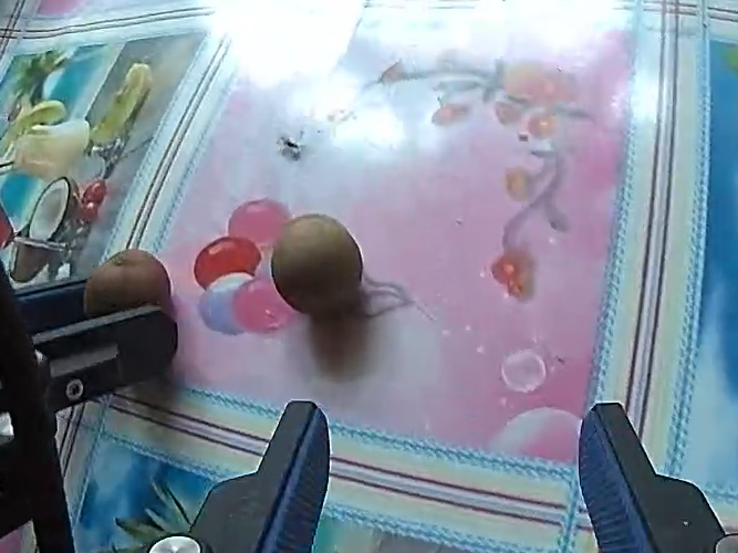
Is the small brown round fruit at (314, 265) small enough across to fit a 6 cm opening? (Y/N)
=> Y.
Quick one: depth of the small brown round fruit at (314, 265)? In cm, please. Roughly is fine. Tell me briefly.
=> Maybe 16 cm.
